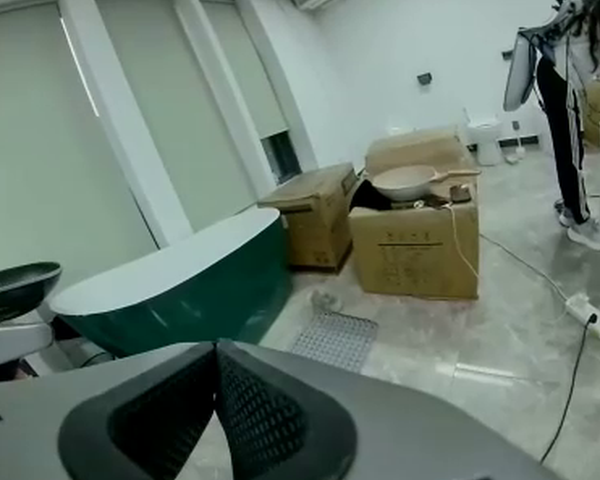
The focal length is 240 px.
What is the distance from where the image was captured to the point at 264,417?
0.077 m

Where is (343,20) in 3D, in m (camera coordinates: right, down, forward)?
(0.801, -2.864, 2.674)

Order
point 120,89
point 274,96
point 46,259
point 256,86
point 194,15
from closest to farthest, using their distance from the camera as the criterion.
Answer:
point 46,259, point 120,89, point 194,15, point 256,86, point 274,96

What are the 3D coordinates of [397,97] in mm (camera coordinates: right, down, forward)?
(1368, -1796, 3002)

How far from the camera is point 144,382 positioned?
0.062 meters

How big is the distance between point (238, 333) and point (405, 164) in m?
1.191

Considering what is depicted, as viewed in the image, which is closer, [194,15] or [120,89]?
[120,89]

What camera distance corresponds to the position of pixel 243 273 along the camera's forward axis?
1.012 meters

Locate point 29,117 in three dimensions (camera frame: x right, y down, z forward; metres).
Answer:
(-1.417, -0.684, 0.690)

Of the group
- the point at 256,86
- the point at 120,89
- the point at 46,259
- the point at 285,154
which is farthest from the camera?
the point at 285,154

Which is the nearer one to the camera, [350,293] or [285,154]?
[350,293]

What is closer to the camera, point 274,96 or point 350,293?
point 350,293

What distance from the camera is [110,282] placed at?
92.7cm

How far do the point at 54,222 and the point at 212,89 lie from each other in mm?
1573

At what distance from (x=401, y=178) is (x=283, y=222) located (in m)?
0.705

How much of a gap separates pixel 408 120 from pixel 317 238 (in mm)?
2615

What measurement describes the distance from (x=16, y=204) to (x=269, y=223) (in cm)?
137.1

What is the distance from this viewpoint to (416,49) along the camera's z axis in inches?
101.12

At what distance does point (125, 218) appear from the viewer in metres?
1.225

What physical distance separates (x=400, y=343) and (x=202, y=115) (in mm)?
1907

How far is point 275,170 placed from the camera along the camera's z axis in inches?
101.01

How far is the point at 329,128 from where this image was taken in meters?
2.776

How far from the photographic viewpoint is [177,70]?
1432 millimetres
